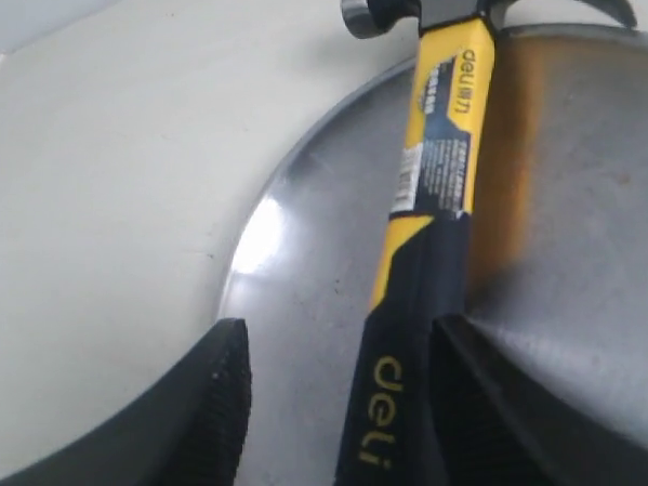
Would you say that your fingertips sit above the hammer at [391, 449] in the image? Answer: yes
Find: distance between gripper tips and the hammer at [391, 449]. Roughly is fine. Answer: 3 centimetres
